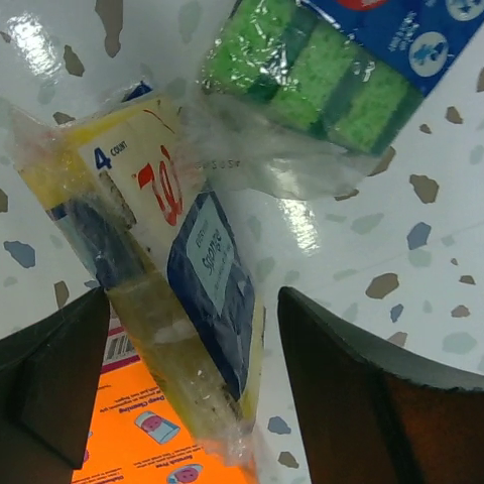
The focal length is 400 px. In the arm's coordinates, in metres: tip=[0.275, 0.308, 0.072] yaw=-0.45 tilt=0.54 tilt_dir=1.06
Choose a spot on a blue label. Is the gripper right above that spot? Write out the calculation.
Blue label: pixel (417, 35)
Going straight down, the gripper lands at: (192, 295)
Offset right in the image: about 0.062 m
Offset up in the image: about 0.086 m
Image right, in the arm's axes = (cos(yaw), sin(yaw)) = (cos(-0.45), sin(-0.45)) = (0.900, -0.435)
Image up, in the arm's axes = (-sin(yaw), cos(yaw)) = (0.435, 0.900)
Move = offset right * image right + offset up * image up = 0.062 * (0.900, -0.435) + 0.086 * (0.435, 0.900) = (0.093, 0.050) m
New position = tip + move = (0.275, 0.308) + (0.093, 0.050) = (0.368, 0.358) m
Distance to move = sqrt(0.093^2 + 0.050^2) = 0.106 m
Lined up (within 0.02 m)? 0.106 >= 0.02, so no
